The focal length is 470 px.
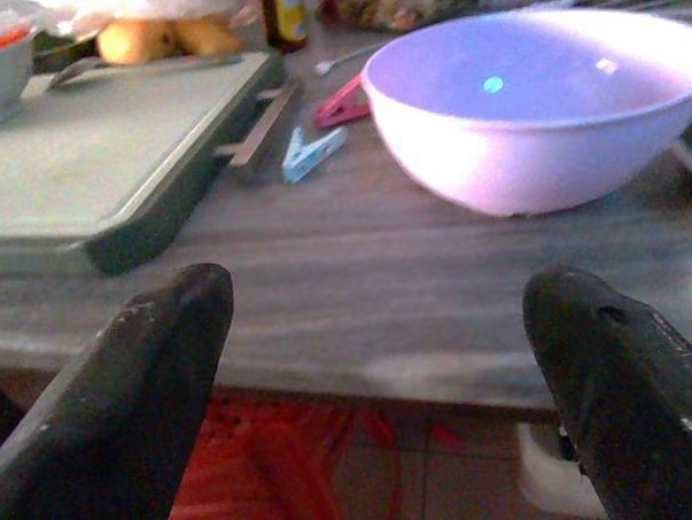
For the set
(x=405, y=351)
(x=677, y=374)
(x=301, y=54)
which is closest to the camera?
(x=677, y=374)

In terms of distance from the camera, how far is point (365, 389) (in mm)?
166

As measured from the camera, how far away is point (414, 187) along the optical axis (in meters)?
0.24

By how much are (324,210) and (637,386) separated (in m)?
0.19

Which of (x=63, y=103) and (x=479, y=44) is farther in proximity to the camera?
(x=63, y=103)

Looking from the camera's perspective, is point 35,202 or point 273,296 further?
point 35,202

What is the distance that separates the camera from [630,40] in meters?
0.22

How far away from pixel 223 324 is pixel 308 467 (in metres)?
0.39

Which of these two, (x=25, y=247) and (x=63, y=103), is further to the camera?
(x=63, y=103)

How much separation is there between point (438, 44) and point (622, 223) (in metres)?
0.13

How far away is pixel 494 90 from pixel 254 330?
0.18m

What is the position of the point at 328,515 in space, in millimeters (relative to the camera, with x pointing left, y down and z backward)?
(18, 267, -485)

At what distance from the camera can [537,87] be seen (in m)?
0.25

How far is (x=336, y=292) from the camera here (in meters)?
0.20

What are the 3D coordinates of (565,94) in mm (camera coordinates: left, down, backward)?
(-113, -85, -240)

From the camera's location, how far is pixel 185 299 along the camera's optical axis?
78 mm

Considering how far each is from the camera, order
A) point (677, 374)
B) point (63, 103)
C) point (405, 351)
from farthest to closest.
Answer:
point (63, 103), point (405, 351), point (677, 374)

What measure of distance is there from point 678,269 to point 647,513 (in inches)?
5.77

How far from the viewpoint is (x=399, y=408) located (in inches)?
6.57

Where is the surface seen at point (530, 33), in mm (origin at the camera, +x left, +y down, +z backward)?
(-99, -121, -249)

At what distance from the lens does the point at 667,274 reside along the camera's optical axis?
176 millimetres

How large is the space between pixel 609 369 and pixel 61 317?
0.21m

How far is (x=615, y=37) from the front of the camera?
226 mm
